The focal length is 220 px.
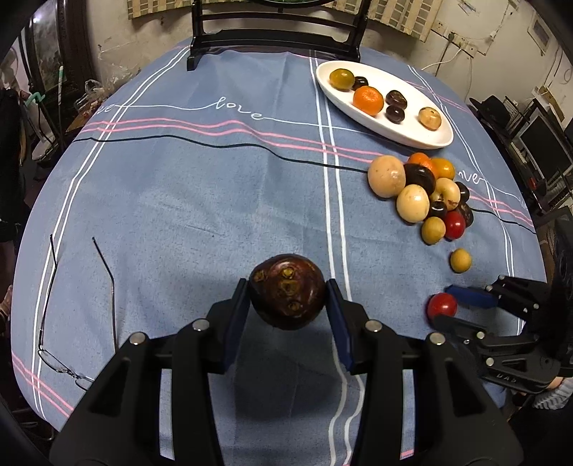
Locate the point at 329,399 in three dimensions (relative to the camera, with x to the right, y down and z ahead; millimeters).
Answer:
(32, 126, 122)

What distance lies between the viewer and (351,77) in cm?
28.8

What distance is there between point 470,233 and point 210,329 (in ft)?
1.02

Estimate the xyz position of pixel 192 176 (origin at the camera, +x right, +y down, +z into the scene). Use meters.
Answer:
(-0.091, -0.050, 0.197)

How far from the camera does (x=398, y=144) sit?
27.2 centimetres

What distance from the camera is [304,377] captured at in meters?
0.13

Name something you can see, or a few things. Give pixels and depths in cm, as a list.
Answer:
- dark brown mangosteen (287,291): 10.8 cm

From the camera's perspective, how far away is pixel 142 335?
66mm

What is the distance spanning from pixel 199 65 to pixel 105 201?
1.068ft

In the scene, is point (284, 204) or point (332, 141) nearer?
point (284, 204)

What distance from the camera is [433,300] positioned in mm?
158

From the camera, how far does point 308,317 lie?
0.354ft

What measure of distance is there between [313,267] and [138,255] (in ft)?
0.48

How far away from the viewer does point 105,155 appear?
0.639 ft

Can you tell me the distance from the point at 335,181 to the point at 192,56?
15.10 inches

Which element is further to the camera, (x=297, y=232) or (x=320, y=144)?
(x=320, y=144)

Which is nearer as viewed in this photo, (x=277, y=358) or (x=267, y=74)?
(x=277, y=358)

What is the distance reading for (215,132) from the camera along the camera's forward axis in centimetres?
22.6
